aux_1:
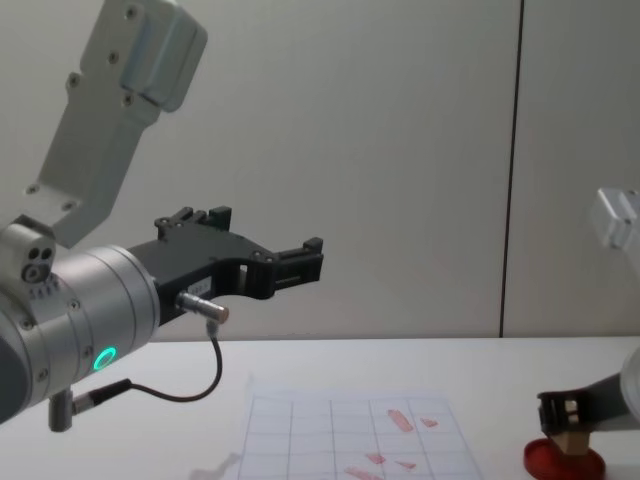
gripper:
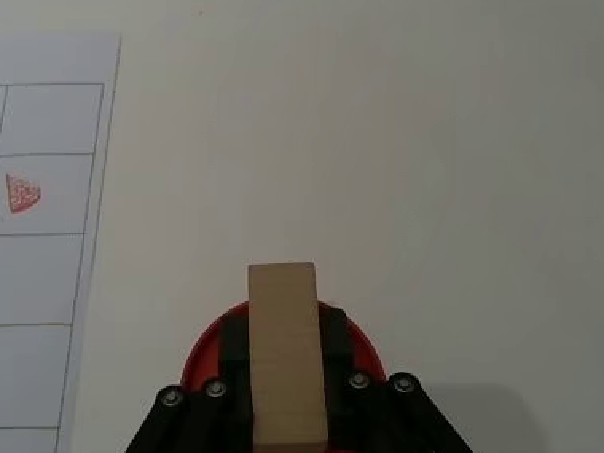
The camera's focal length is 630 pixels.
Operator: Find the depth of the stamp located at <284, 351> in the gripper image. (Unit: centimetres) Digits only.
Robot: 16.4
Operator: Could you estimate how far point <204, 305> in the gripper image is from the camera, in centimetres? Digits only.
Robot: 22.2
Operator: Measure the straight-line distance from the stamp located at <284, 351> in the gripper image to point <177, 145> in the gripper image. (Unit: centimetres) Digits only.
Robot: 11.2
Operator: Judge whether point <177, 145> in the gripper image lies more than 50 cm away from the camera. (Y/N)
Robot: N
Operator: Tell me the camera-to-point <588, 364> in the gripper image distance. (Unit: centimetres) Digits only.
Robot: 21.8
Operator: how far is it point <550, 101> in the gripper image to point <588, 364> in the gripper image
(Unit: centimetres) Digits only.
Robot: 10.4
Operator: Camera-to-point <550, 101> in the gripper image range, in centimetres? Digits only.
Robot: 25.7
